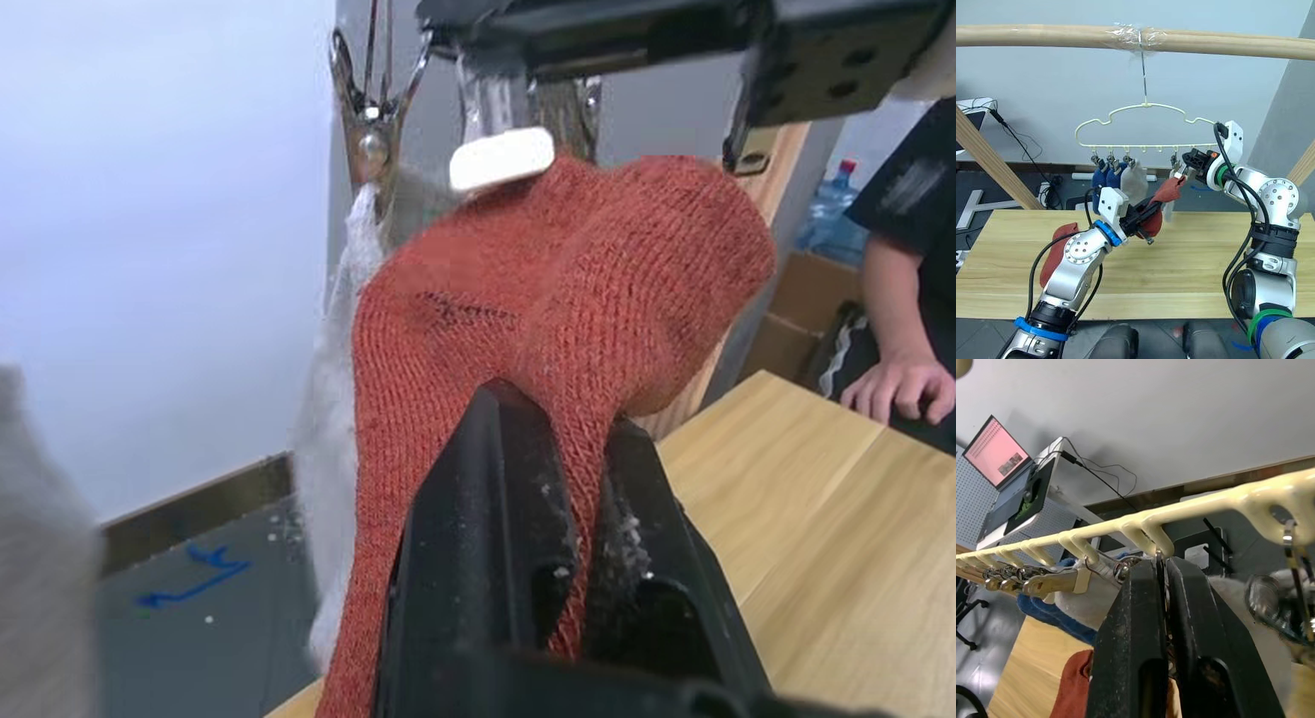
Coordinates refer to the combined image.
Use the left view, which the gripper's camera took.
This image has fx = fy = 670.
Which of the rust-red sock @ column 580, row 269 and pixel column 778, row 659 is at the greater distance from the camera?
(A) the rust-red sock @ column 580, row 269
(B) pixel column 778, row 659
B
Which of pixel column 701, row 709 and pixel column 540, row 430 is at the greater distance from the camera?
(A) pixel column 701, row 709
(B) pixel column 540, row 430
B
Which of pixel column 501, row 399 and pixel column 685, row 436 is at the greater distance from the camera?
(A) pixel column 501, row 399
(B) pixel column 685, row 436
B
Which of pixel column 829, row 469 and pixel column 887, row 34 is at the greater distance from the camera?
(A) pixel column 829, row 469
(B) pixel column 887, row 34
A
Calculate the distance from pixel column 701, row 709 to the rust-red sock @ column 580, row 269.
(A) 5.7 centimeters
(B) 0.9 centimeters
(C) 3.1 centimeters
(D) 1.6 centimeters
A
